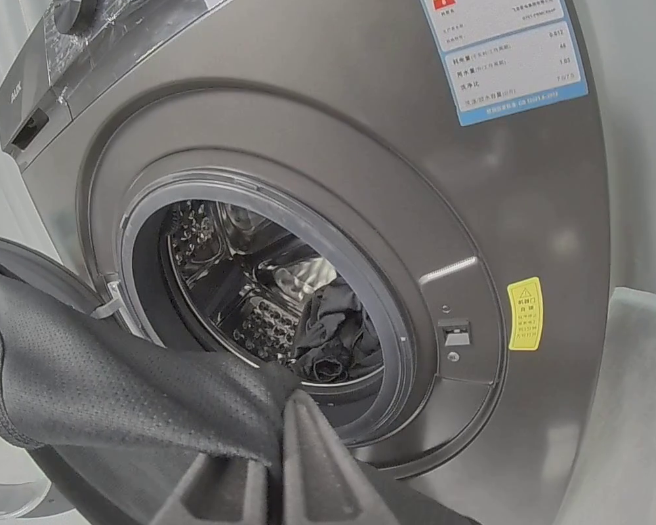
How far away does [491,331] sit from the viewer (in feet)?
0.74

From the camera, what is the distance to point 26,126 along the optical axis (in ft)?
0.92

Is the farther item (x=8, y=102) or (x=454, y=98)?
(x=8, y=102)

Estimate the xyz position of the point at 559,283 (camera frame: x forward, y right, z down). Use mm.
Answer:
(189, 138, 16)

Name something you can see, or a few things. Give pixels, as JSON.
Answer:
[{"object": "cloth", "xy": [123, 376]}]

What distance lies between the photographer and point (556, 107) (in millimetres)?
144

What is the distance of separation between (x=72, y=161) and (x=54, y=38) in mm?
131

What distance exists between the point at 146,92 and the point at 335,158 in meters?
0.15

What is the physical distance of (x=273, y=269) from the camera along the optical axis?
0.68 metres

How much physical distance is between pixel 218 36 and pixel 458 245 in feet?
0.64

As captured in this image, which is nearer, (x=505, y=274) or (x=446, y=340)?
(x=505, y=274)

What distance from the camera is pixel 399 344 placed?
0.845 ft

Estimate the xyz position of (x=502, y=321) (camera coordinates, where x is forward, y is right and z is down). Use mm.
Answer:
(217, 114, 40)

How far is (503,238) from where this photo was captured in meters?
0.19

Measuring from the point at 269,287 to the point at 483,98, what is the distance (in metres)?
0.60

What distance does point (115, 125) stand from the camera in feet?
0.81

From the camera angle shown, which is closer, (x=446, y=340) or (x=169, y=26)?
(x=169, y=26)

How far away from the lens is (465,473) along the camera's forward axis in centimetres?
31.0
